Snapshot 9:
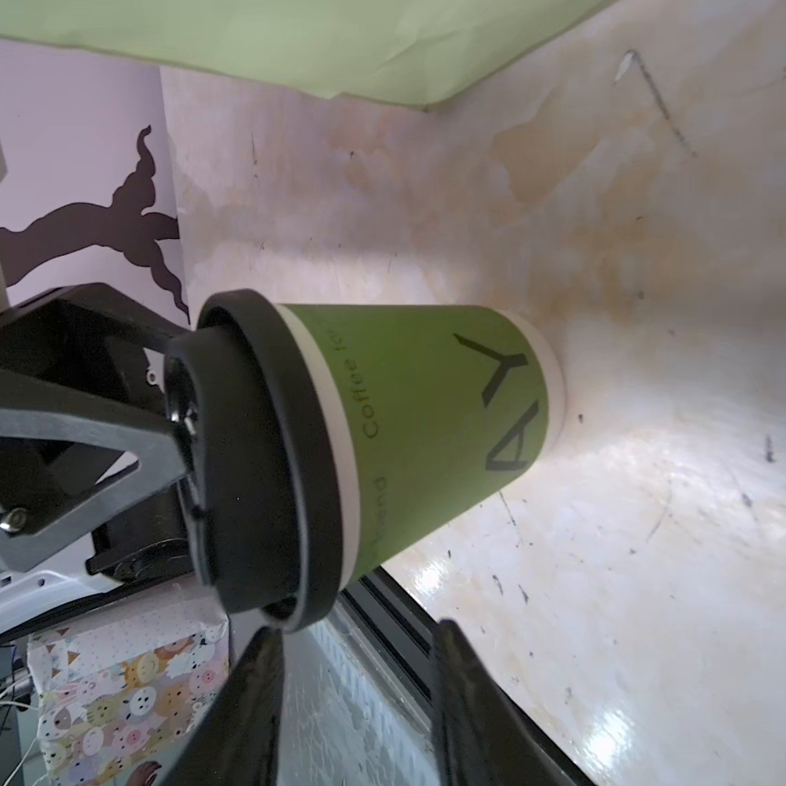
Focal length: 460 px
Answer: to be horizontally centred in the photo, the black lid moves right.
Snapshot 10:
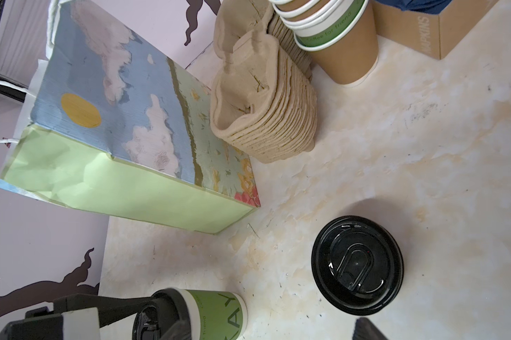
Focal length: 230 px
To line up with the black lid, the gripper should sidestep right.
